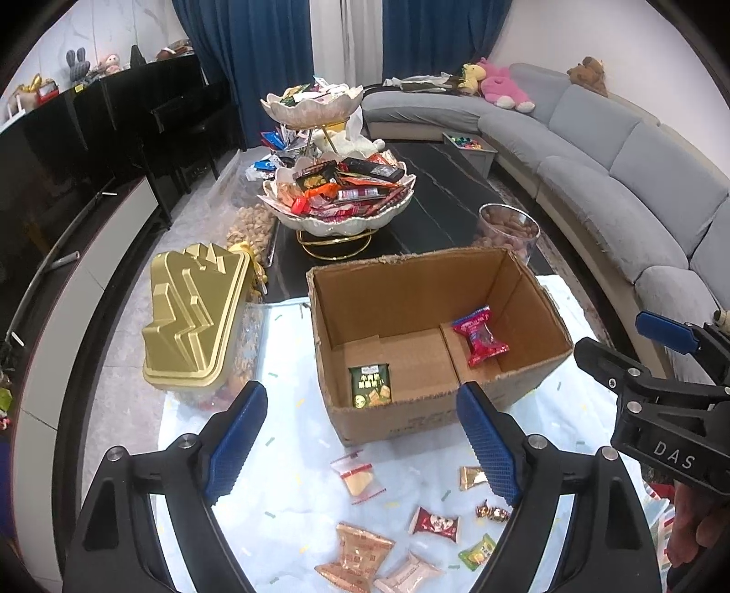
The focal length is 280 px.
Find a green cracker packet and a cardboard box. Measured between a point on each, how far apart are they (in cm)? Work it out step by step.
Green cracker packet: pixel (371, 382), depth ~ 33.3 cm
Cardboard box: pixel (391, 309), depth ~ 34.4 cm
Gap across the image ~ 9.1 cm
Depth gap = 34.4 - 33.3 = 1.1 cm
Distance = sqrt(gap across the image**2 + depth gap**2) = sqrt(9.1**2 + 1.1**2) = 9.2 cm
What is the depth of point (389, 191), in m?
0.447
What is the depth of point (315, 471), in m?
0.291
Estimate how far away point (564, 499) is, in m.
0.233
